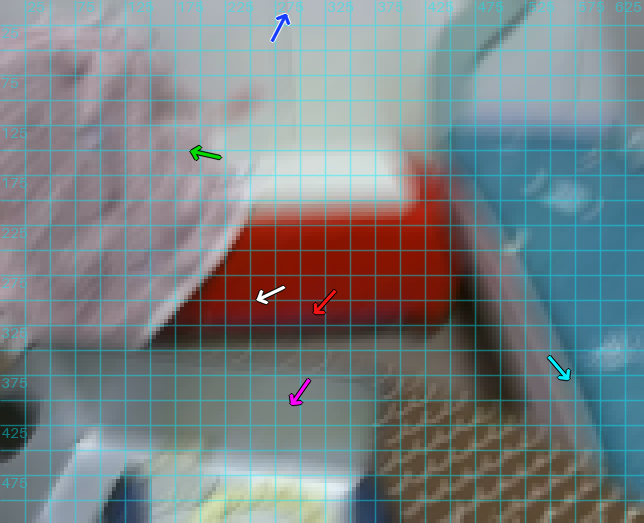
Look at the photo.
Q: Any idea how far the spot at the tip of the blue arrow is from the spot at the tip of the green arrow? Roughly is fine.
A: Approx. 44 centimetres.
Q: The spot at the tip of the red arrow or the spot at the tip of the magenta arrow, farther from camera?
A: The spot at the tip of the red arrow.
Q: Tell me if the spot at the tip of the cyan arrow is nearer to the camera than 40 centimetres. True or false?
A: False.
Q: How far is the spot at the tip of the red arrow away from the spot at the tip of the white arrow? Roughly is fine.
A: Approx. 14 centimetres.
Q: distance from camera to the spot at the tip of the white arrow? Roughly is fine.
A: Approx. 121 centimetres.
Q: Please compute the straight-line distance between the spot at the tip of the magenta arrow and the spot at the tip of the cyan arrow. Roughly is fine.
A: Approx. 61 centimetres.
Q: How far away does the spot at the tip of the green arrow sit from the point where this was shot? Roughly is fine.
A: Approx. 111 centimetres.
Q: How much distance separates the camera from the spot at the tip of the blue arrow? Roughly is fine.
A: Approx. 121 centimetres.
